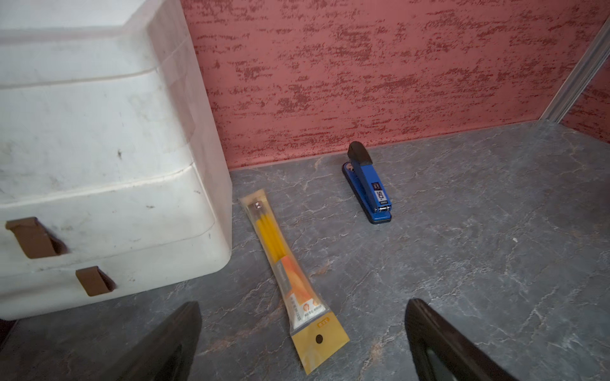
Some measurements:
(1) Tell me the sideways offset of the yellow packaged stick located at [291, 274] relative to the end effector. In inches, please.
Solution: Left 0.6 inches.
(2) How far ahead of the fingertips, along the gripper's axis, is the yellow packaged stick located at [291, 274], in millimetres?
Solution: 131 millimetres.
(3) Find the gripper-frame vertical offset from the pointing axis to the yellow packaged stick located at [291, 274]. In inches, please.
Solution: Down 4.8 inches.
